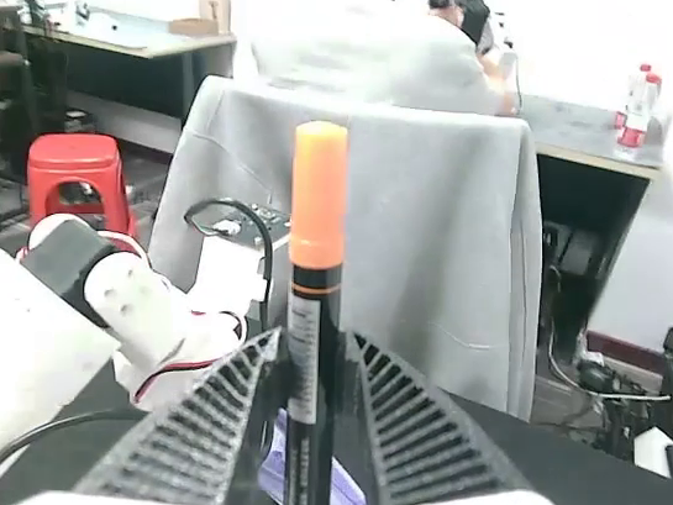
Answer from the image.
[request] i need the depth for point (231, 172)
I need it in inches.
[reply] 28.9 inches
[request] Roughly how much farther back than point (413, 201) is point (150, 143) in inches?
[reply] 77.9 inches
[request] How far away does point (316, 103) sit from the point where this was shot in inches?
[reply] 27.2 inches
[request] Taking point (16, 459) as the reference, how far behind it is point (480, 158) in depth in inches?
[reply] 8.2 inches
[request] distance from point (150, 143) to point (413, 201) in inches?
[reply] 89.0 inches
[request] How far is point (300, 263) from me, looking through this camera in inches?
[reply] 4.7 inches
